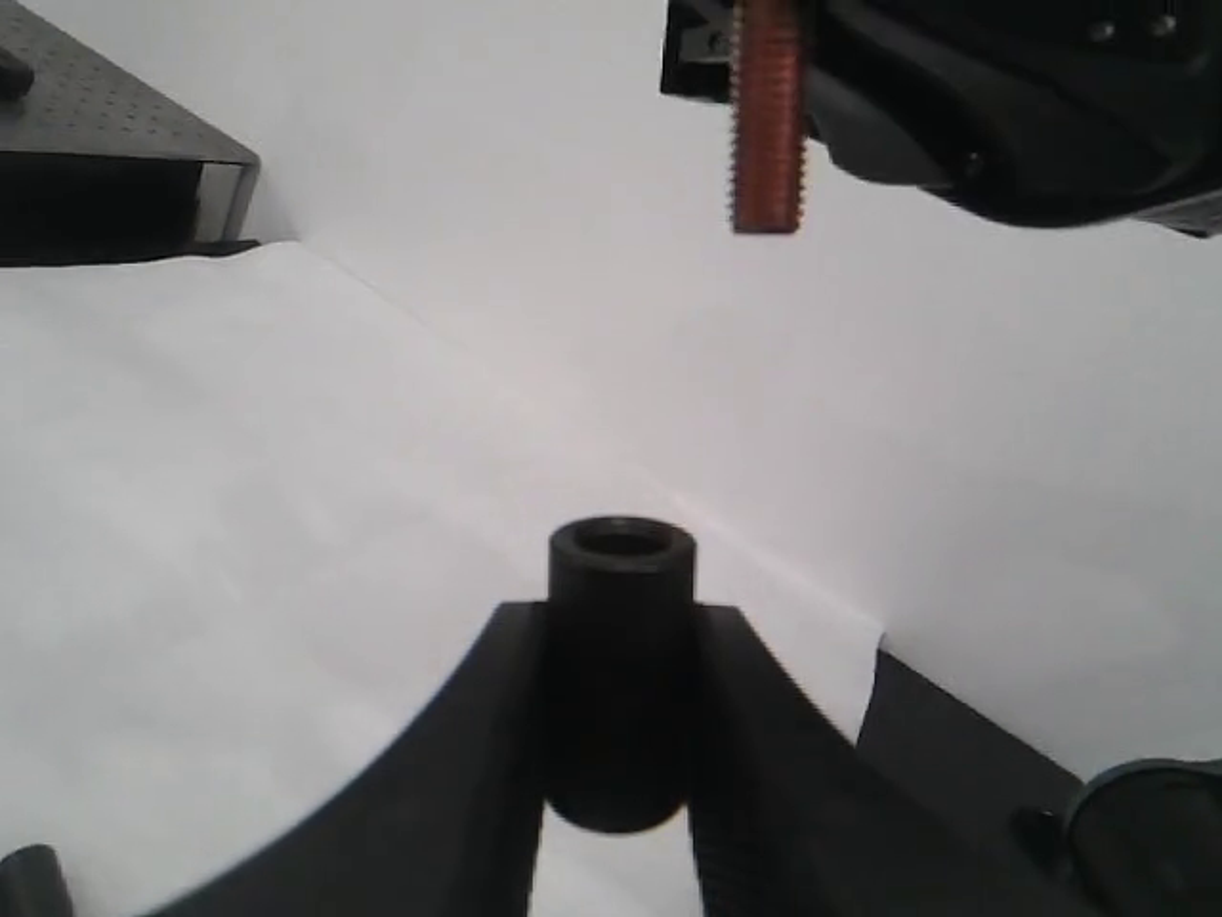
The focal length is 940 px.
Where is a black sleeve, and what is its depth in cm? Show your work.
Pixel: (623, 669)
Edges: (621, 516), (621, 831)
Size in pixels = 831 − 516 = 315 px
Actual size ≈ 3.5 cm
Distance from the camera = focal length × actual size / size in pixels = 940 × 3.5 / 315 = 10.4 cm
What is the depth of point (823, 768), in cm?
8.0
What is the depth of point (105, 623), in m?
0.39
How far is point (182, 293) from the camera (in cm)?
66.4
